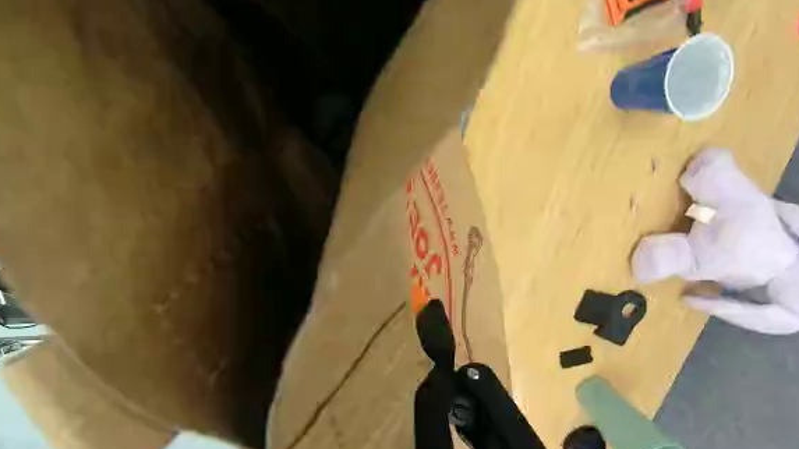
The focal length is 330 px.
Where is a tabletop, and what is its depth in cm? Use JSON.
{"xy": [551, 155], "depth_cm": 51.0}
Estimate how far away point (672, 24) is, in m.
0.473
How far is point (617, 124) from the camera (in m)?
0.509
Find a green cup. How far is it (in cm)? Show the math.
Pixel: (628, 434)
Edges: (610, 447), (642, 414)
Size in pixels = √((642 − 610)² + (447 − 414)²) = 46 px
Actual size ≈ 7.7 cm
Depth = focal length × actual size / size in pixels = 330 × 7.7 / 46 = 55.2 cm
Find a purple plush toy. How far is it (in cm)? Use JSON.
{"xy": [739, 239], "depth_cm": 45.8}
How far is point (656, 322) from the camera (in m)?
0.630
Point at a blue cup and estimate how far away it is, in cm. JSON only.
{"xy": [663, 78], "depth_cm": 39.2}
